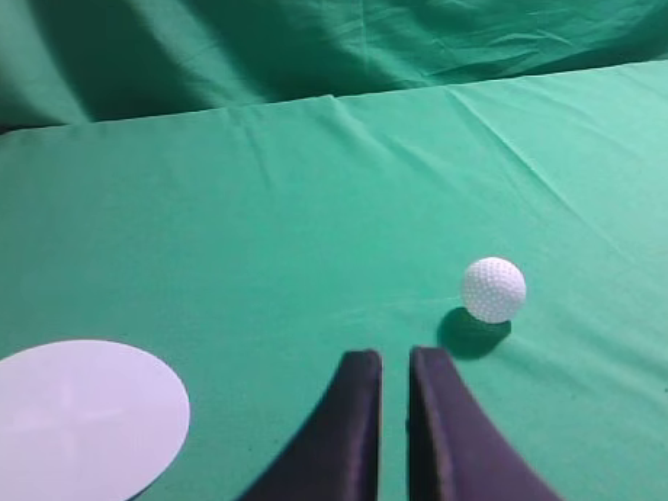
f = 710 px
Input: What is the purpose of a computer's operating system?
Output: An operating system manages a computer's hardware and provides services to the programs that run on it.
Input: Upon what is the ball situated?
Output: The green cloth-covered surface
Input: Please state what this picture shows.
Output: The picture shows a dimpled white ball and a round white object on a green cloth-covered surface, with two dark gripper fingers in the foreground.
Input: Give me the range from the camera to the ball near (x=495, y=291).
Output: Close to 0.417 m.
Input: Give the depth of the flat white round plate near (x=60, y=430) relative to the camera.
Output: Roughly 0.373 m.
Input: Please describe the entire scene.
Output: A surface covered in green fabric fills most of the view, with more green fabric behind it. A dimpled, pale ball resembling a golf ball is on the right, and a flat, round white object is partly visible at the lower left. Two dark gripper fingers extend into the view from the bottom edge.
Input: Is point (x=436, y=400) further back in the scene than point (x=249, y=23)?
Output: no
